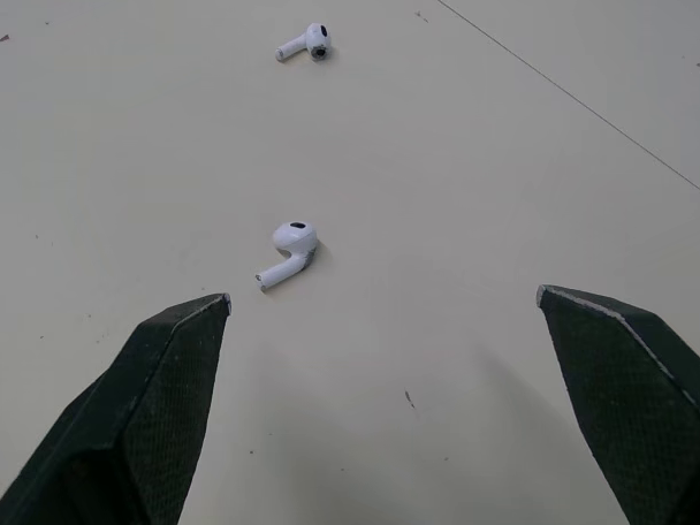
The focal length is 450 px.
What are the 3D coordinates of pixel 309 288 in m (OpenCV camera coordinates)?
(-0.015, 0.010, 0.165)

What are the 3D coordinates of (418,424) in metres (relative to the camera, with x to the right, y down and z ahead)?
(0.021, 0.049, 0.135)

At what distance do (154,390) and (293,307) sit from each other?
96 mm

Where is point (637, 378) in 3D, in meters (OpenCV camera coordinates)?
(0.045, 0.018, 0.069)

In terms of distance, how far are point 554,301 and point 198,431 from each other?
0.077 metres

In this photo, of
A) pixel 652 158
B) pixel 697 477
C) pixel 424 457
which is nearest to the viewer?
pixel 697 477

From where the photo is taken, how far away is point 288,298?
0.162m

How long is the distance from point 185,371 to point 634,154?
22.9 centimetres

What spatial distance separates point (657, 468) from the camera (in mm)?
64

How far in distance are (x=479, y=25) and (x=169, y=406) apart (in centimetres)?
26.3

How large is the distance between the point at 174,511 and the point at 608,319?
78mm

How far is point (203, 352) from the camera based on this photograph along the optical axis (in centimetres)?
8.7

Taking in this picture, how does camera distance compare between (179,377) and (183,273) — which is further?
(183,273)

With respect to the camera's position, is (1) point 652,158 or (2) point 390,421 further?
(1) point 652,158

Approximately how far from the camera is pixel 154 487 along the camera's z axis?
64 mm

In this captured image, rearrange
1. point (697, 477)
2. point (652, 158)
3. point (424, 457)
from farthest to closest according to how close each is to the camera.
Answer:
point (652, 158), point (424, 457), point (697, 477)

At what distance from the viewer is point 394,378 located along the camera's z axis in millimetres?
144

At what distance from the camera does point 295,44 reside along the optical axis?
228 millimetres

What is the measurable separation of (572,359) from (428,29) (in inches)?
8.63

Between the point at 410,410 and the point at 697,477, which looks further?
the point at 410,410

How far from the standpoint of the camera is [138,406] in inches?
2.37

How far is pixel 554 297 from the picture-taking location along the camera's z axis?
0.097 meters

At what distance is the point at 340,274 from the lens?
6.62 inches
